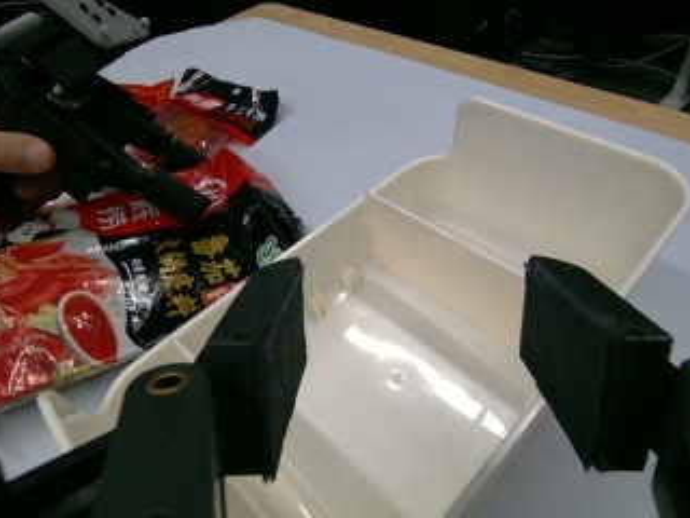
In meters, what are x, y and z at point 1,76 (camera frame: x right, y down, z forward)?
(-0.184, -0.098, 0.262)

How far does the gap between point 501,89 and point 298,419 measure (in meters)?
0.34

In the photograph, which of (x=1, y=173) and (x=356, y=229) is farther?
(x=1, y=173)

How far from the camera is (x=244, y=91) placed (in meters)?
0.45

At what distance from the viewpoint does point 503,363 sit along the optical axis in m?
0.23

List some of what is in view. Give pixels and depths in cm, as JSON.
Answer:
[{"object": "container", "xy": [566, 162], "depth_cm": 22.3}, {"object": "packet", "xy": [37, 301], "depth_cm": 26.6}]

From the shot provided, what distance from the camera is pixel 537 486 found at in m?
0.20

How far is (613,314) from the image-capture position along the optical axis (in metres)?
0.07

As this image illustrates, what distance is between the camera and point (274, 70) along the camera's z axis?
500 mm

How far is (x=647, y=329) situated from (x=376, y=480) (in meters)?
0.17

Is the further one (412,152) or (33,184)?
(412,152)

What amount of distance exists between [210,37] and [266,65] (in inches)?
4.89

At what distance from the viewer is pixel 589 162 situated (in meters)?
0.21

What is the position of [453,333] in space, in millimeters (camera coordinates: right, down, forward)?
(59, 40, 251)

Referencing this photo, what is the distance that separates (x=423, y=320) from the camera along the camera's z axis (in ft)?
0.85

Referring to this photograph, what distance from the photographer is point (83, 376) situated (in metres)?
0.26

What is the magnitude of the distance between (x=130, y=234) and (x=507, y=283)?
0.760ft

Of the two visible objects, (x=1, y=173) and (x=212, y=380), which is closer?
(x=212, y=380)
